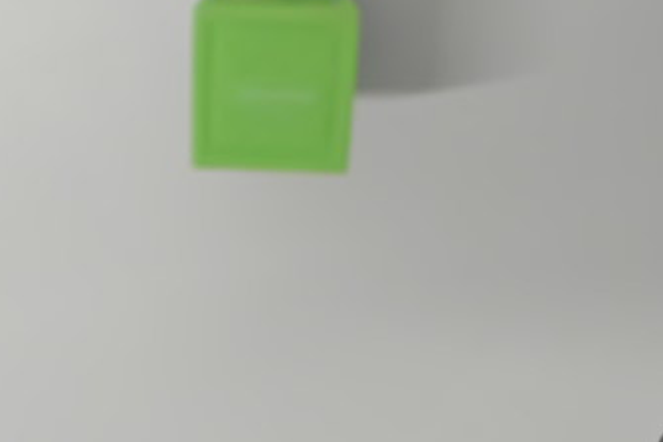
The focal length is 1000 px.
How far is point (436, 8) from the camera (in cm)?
42.0
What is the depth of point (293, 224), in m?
0.447
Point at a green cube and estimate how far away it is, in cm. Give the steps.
Location: (276, 54)
Opposite edges: (195, 78), (355, 83)
Size in pixels = √((355 − 195)² + (83 − 78)²) = 160 px
Real size ≈ 5.2 cm
Depth = focal length × real size ÷ size in pixels = 1000 × 5.2 ÷ 160 = 32.5 cm
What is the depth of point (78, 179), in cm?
44.2
